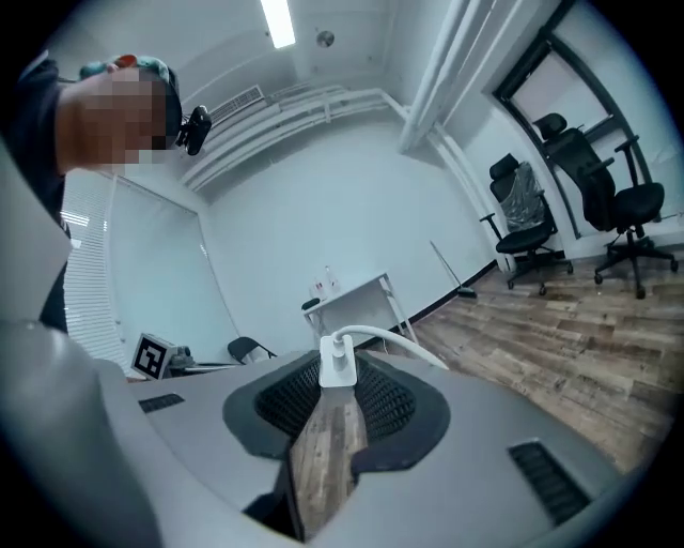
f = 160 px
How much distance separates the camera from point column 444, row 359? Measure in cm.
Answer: It's about 99.6 cm away.
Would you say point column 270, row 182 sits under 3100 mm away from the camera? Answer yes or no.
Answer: yes
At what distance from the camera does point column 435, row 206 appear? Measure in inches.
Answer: Close to 74.5 in.
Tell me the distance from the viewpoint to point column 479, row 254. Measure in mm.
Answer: Looks like 1845 mm.
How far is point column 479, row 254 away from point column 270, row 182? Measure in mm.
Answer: Roughly 3053 mm.
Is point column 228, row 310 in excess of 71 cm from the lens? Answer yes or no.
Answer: yes
